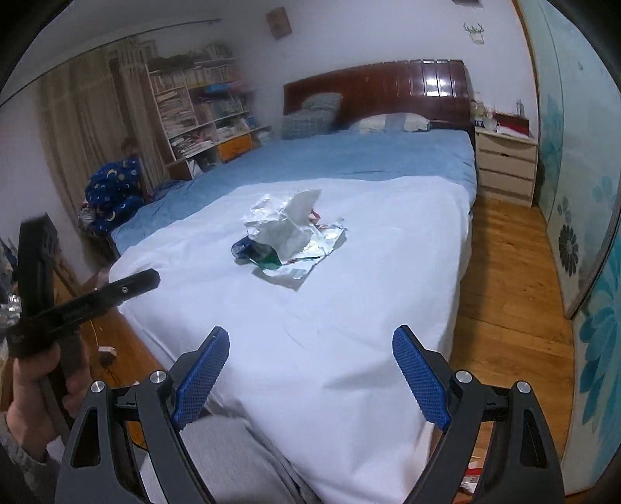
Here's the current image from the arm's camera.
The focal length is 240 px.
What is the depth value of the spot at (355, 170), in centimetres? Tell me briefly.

The camera is separated from the spot at (355, 170) by 81.7 centimetres.

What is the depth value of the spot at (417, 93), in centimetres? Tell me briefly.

The camera is separated from the spot at (417, 93) by 144.4 centimetres.

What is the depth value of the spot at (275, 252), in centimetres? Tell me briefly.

The camera is separated from the spot at (275, 252) by 36.6 centimetres.

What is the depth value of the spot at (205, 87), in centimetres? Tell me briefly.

The camera is separated from the spot at (205, 87) by 203.0 centimetres.

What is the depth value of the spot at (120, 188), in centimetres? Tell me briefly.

The camera is separated from the spot at (120, 188) by 151.3 centimetres.

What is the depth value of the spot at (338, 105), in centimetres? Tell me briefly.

The camera is separated from the spot at (338, 105) by 185.1 centimetres.

